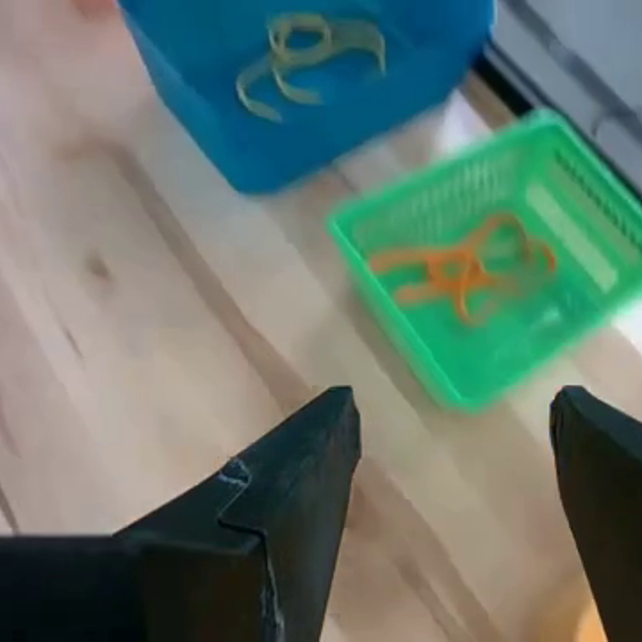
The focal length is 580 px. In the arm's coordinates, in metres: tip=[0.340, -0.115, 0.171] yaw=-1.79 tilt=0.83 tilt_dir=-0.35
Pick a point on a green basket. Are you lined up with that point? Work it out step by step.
Green basket: pixel (532, 175)
Spot straight below the gripper: (374, 525)
Gap right in the picture ~ 0.086 m
Gap up in the picture ~ 0.195 m
Picture right, in the arm's axes = (cos(yaw), sin(yaw)) = (cos(-1.79), sin(-1.79)) = (-0.217, -0.976)
Picture up, in the arm's axes = (-sin(yaw), cos(yaw)) = (0.976, -0.217)
Move = gap right * picture right + gap up * picture up = 0.086 * (-0.217, -0.976) + 0.195 * (0.976, -0.217) = (0.172, -0.126) m
Goal = tip + move = (0.340, -0.115) + (0.172, -0.126) = (0.512, -0.241) m
Length of the move = sqrt(0.172**2 + (-0.126)**2) = 0.213 m
Lined up (within 0.02 m)? 0.213 >= 0.02, so no
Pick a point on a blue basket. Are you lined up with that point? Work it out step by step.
Blue basket: pixel (200, 36)
Spot straight below the gripper: (374, 525)
Gap right in the picture ~ -0.118 m
Gap up in the picture ~ 0.278 m
Picture right, in the arm's axes = (cos(yaw), sin(yaw)) = (cos(-1.79), sin(-1.79)) = (-0.217, -0.976)
Picture up, in the arm's axes = (-sin(yaw), cos(yaw)) = (0.976, -0.217)
Move = gap right * picture right + gap up * picture up = -0.118 * (-0.217, -0.976) + 0.278 * (0.976, -0.217) = (0.297, 0.055) m
Goal = tip + move = (0.340, -0.115) + (0.297, 0.055) = (0.637, -0.060) m
Length of the move = sqrt(0.297**2 + 0.055**2) = 0.302 m
Lined up (within 0.02 m)? 0.302 >= 0.02, so no
